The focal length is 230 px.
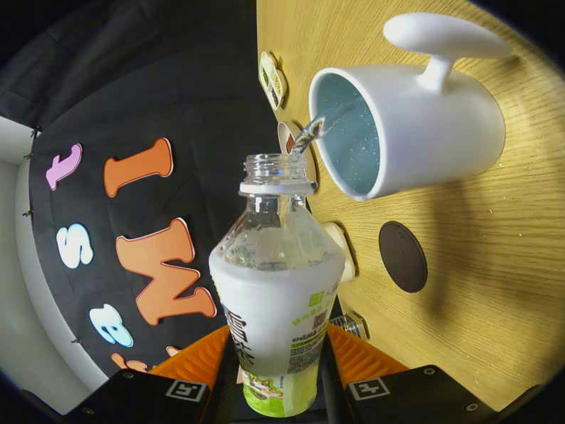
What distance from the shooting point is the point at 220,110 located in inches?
25.54

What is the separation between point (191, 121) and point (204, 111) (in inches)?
2.14

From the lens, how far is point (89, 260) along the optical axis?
59.6 cm

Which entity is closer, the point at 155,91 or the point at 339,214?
the point at 339,214

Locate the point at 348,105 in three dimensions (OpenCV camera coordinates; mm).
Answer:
(38, -72, 120)

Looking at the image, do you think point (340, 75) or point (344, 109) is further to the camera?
point (344, 109)

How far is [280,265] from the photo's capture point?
0.266 ft

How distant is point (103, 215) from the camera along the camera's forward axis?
23.95 inches

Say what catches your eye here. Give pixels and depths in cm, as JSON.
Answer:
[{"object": "bottle", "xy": [277, 298], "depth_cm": 7.8}]

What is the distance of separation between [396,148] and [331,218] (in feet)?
1.197

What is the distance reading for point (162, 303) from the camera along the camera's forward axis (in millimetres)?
575

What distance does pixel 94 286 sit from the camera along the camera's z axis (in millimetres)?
590

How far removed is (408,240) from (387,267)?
0.076 metres

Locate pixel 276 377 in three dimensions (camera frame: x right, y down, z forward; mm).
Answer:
(-3, 102, 96)

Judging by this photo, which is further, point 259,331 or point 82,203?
point 82,203

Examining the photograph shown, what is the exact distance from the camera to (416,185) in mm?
101

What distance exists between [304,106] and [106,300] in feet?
2.915

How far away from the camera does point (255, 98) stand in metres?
0.657
